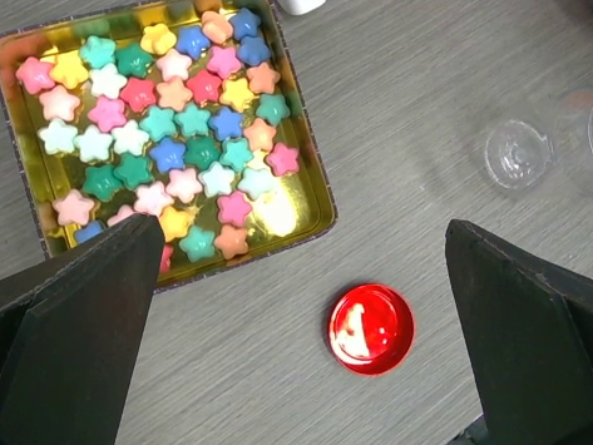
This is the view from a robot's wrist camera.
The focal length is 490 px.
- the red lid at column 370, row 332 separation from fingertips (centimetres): 24.0
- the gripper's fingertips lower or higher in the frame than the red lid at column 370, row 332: higher
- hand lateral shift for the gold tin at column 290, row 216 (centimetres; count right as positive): -1.1
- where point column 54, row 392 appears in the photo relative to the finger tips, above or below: below
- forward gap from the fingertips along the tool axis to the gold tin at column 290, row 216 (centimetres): 11.3
